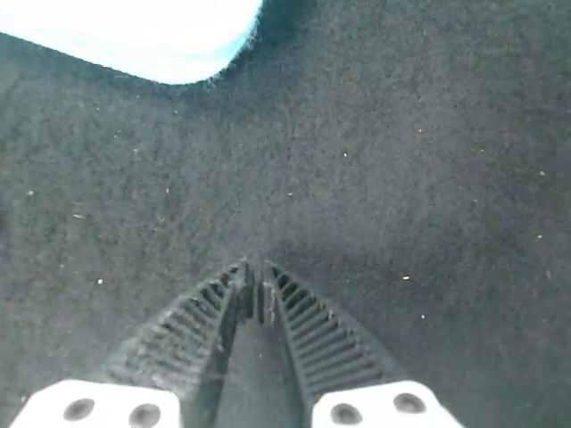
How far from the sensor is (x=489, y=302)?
0.14 m

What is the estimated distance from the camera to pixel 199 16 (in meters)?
0.14

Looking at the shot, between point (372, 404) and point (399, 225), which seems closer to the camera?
point (372, 404)

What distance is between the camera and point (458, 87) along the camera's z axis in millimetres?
145

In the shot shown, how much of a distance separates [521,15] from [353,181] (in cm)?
8.7

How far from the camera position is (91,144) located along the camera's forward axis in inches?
5.59

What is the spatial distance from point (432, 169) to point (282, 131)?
0.06m

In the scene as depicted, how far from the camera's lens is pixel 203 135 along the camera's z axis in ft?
0.47

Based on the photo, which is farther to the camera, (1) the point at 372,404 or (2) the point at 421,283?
(2) the point at 421,283

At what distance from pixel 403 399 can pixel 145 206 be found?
0.332 feet

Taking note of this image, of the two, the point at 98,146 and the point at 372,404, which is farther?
the point at 98,146

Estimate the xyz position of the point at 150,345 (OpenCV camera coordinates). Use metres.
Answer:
(-0.029, 0.030, 0.089)

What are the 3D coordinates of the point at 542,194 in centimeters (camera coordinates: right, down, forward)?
(9.2, -0.5, 14.3)

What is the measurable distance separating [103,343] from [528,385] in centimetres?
14.7

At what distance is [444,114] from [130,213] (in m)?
0.12

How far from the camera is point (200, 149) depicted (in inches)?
5.59

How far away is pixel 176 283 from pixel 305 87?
0.271 ft

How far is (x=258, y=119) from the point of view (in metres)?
0.14

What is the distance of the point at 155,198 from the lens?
141mm

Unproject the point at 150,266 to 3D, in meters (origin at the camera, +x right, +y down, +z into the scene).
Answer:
(-0.045, 0.020, 0.139)

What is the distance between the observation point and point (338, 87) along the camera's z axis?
145 millimetres
